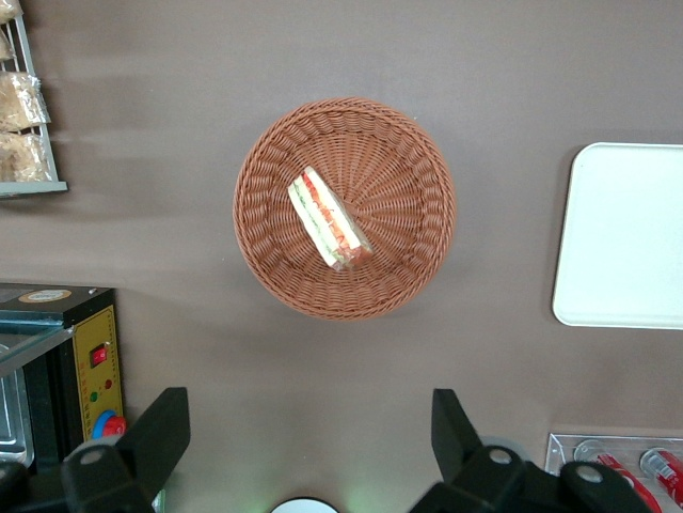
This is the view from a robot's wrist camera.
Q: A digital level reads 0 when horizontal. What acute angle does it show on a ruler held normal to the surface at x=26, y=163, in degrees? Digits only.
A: 73
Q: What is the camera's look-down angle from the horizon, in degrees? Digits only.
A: 78
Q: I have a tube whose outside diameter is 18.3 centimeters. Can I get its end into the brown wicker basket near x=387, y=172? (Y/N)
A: Y
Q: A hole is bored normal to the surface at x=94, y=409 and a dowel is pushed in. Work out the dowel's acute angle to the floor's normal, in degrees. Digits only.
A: 88
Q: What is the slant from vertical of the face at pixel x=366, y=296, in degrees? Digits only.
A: 42
